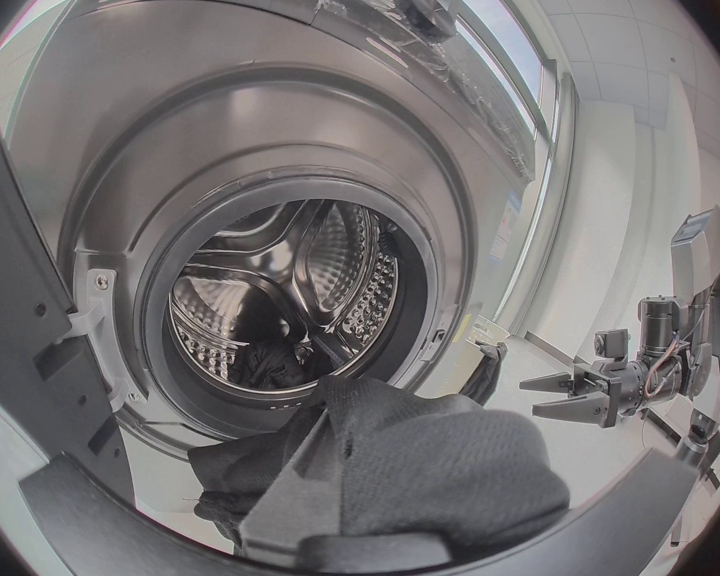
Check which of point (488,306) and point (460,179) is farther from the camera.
point (488,306)
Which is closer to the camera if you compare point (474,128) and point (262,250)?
point (474,128)
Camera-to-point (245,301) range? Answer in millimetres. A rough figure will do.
435 millimeters
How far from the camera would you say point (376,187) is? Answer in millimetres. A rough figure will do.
161 millimeters
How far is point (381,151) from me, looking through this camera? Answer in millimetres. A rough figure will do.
153 millimeters
